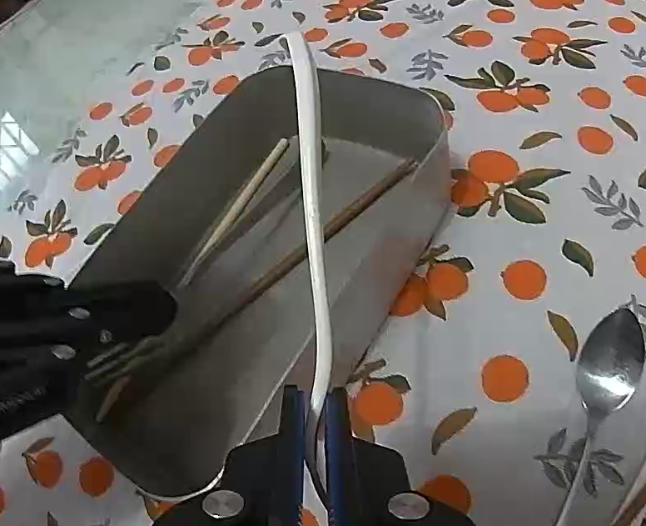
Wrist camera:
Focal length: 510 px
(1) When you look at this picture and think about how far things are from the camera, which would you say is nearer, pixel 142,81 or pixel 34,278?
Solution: pixel 34,278
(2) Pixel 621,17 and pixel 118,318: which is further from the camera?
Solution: pixel 621,17
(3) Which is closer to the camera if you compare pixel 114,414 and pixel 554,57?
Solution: pixel 114,414
